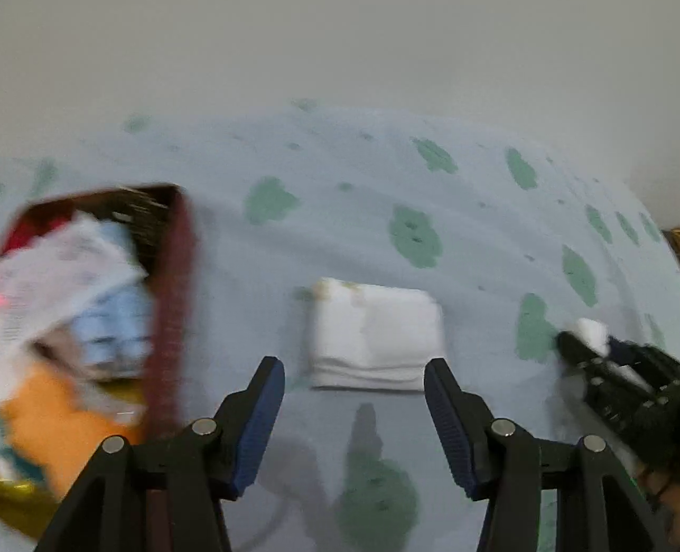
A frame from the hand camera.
Input: Range to the surface at [399, 550]?
Output: 5.1 inches
Input: Find the distance between the surface at [506, 122] and the camera.
Output: 14.4 inches
Input: Which has more distance from the camera: the surface at [307, 107] or the surface at [344, 529]?
Output: The surface at [307, 107]
